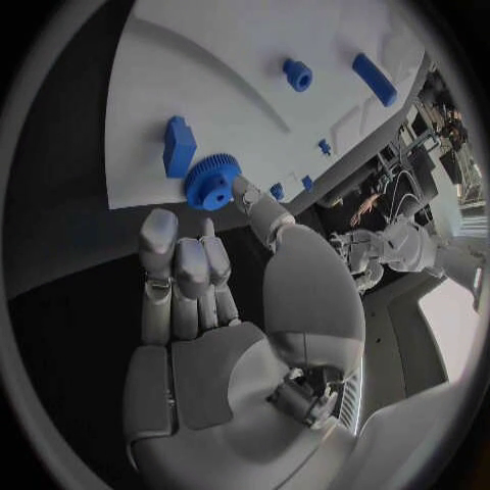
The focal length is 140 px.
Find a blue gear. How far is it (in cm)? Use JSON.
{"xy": [208, 186], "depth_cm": 11.7}
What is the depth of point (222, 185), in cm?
11.9
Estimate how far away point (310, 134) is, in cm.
14.0
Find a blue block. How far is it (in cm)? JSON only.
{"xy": [179, 140], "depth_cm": 5.9}
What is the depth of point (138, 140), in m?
0.063
